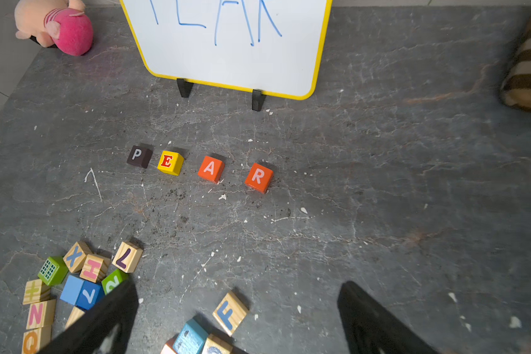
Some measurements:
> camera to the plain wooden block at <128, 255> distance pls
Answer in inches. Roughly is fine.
11 inches
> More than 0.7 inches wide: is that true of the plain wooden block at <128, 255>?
Yes
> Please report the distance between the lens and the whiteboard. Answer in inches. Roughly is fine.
11 inches
